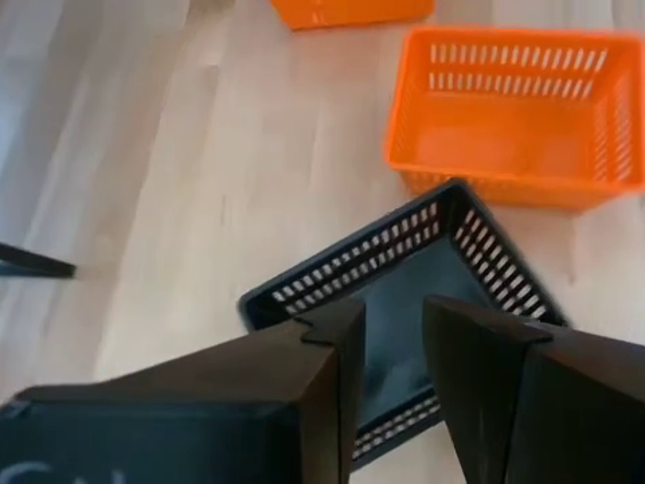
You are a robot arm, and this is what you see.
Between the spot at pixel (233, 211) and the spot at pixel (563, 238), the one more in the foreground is the spot at pixel (563, 238).
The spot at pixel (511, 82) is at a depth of 323 mm.
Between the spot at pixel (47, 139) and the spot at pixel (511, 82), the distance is 402 mm.
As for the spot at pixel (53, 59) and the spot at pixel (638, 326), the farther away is the spot at pixel (53, 59).
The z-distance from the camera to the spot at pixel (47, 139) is 408 mm.
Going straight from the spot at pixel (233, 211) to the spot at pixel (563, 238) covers 243 mm.
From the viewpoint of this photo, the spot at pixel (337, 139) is 352 mm away.
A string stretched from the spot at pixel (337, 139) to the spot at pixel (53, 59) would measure 309 mm.
